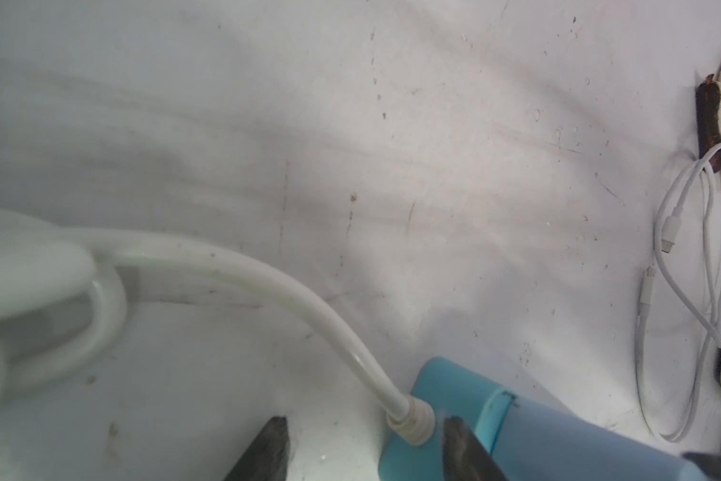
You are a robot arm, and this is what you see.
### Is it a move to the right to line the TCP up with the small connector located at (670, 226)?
yes

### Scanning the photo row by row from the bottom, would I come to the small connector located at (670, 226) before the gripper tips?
no

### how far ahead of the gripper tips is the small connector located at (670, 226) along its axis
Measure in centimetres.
15.4 cm

